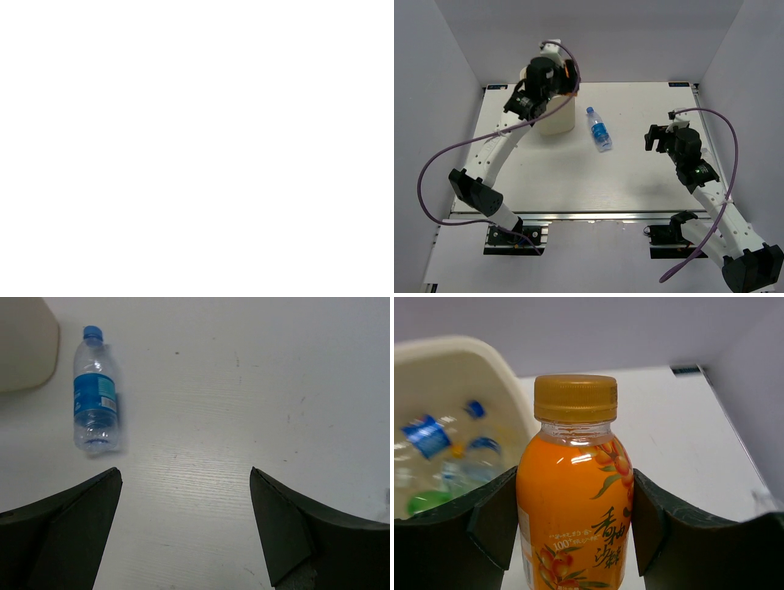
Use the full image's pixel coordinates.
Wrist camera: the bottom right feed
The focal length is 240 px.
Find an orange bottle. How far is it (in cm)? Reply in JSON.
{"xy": [574, 480], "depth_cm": 9.9}
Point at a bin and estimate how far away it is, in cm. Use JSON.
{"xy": [486, 352], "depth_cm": 28.6}
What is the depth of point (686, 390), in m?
0.714
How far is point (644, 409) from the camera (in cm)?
64.9
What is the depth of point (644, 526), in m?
0.105
